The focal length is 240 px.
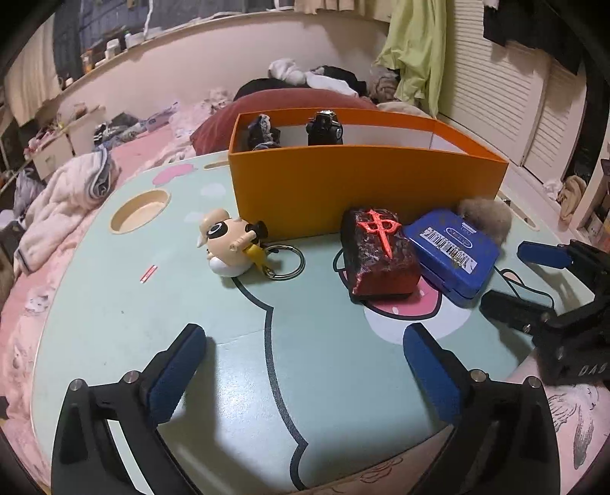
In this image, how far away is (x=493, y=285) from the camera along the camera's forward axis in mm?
130

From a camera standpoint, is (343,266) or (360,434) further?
(343,266)

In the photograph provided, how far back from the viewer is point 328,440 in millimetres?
78

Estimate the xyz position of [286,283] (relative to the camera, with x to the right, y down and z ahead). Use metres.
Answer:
(-0.010, 0.015, 0.138)

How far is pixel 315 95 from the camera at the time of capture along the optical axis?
316mm

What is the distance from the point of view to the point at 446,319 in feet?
0.382

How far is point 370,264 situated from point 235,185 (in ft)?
0.290

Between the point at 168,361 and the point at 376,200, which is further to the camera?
the point at 376,200

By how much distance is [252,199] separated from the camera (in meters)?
0.139

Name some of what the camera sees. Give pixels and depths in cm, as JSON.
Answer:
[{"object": "red-and-black block", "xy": [377, 255], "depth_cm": 11.8}, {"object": "orange box", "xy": [365, 190], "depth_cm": 14.6}, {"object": "mint green table", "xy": [190, 304], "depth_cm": 12.7}, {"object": "blue tin", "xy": [453, 251], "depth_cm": 12.5}, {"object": "beige fur ball", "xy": [484, 214], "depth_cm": 14.8}, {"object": "red cushion", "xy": [289, 102], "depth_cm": 30.4}]

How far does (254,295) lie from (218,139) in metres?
0.279

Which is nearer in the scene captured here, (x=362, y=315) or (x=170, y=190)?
(x=362, y=315)

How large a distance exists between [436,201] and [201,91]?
1383 millimetres

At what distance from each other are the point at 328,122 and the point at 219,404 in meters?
0.199

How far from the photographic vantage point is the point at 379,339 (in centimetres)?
11.1

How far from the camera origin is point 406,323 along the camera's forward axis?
0.117 m

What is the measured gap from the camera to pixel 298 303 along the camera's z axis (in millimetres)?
128

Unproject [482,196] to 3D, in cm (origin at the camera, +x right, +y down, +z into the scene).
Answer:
(16.4, -5.7, 16.5)
